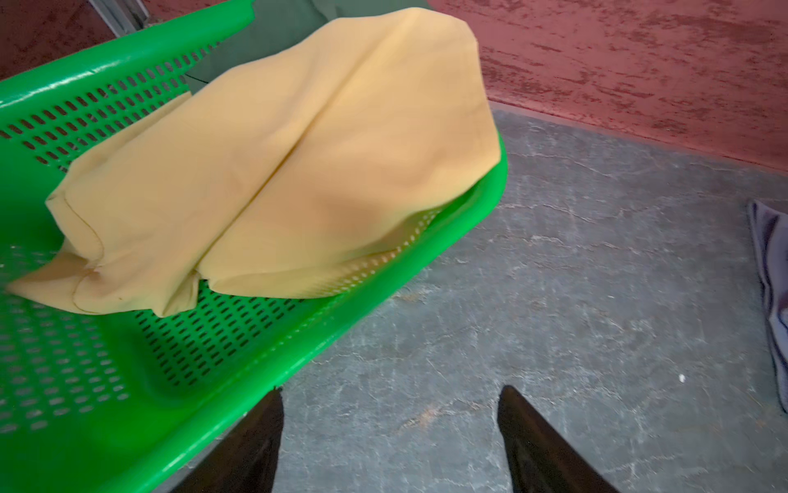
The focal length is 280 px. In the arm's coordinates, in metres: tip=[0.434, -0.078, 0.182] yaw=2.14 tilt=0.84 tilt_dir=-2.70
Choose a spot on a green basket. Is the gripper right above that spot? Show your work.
Green basket: pixel (124, 389)
Spot straight below the gripper: (366, 373)
Gap right in the image ≈ -0.185 m
Gap up in the image ≈ -0.007 m
Image right, in the arm's axes = (cos(yaw), sin(yaw)) = (cos(2.14), sin(2.14)) = (-0.539, 0.842)
Image up, in the arm's axes = (-sin(yaw), cos(yaw)) = (-0.842, -0.539)
Move = gap right × image right + gap up × image up = -0.185 × (-0.539, 0.842) + (-0.007) × (-0.842, -0.539) = (0.106, -0.152) m
Goal = tip + move = (0.434, -0.078) + (0.106, -0.152) = (0.540, -0.230) m
Length of the move = √(0.106² + (-0.152)²) = 0.185 m
Lined up (within 0.02 m)? 0.185 ≥ 0.02, so no
